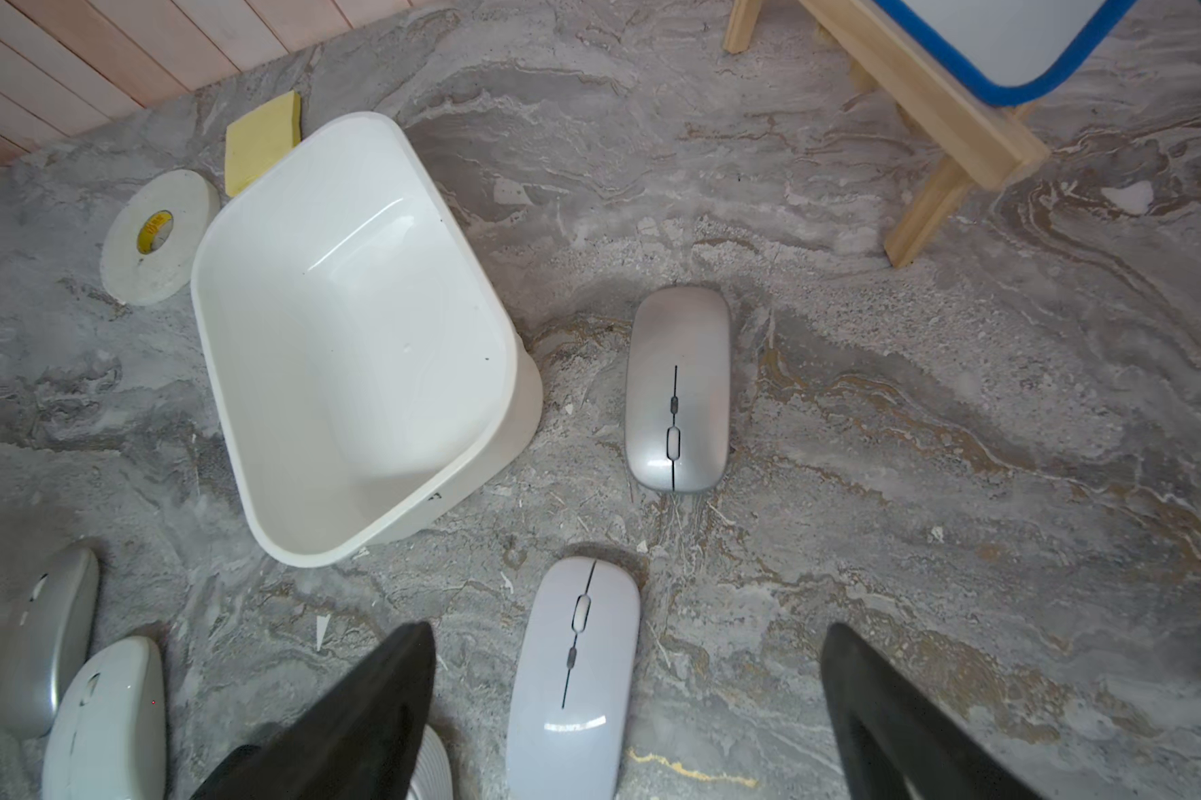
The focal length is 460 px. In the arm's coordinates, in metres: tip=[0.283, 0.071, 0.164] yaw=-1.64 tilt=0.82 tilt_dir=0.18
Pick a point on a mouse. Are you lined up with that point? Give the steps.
Mouse: at (582, 625)
Where the gripper would land if it went straight down: (703, 588)
Offset right in the picture ≈ -0.059 m
Offset up in the picture ≈ -0.016 m
Picture right, in the arm's axes = (cos(yaw), sin(yaw)) = (cos(-1.64), sin(-1.64)) = (-0.069, -0.998)
Picture up, in the arm's axes = (-sin(yaw), cos(yaw)) = (0.998, -0.069)
Move = offset right · picture right + offset up · picture up = -0.059 · (-0.069, -0.998) + (-0.016) · (0.998, -0.069) = (-0.012, 0.060) m
New position = tip + move = (0.283, 0.071) + (-0.012, 0.060) = (0.271, 0.131) m
Distance to move = √((-0.012)² + 0.060²) = 0.061 m
Lined up (within 0.02 m)? 0.061 ≥ 0.02, so no
